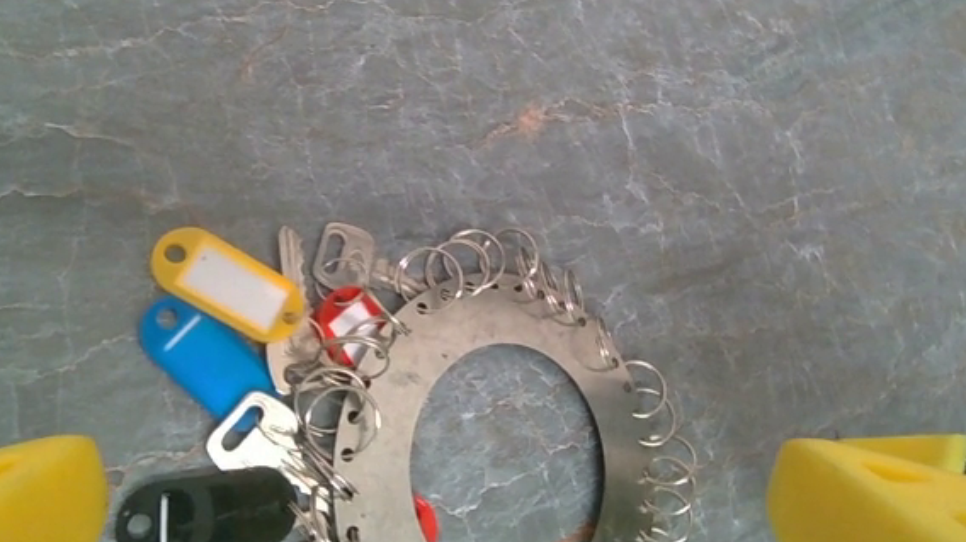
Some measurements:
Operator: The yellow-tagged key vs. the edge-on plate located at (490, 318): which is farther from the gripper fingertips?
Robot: the edge-on plate
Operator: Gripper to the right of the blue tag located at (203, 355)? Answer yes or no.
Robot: yes
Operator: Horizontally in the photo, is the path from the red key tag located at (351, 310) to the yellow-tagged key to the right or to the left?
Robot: left
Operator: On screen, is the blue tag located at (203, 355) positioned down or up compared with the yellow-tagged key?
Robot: down
